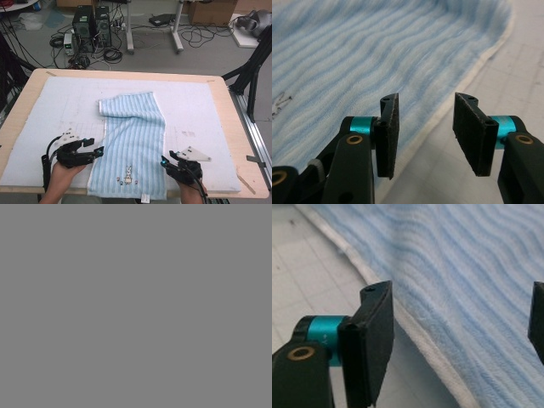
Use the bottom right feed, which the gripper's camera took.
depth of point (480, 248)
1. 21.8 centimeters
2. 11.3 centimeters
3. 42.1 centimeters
1
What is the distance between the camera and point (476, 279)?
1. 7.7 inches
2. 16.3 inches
1
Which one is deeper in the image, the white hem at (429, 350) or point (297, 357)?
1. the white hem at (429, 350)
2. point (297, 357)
1
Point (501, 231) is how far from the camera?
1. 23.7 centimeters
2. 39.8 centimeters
1
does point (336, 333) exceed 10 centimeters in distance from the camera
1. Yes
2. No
2
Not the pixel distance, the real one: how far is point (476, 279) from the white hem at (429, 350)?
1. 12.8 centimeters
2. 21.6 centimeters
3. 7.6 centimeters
3
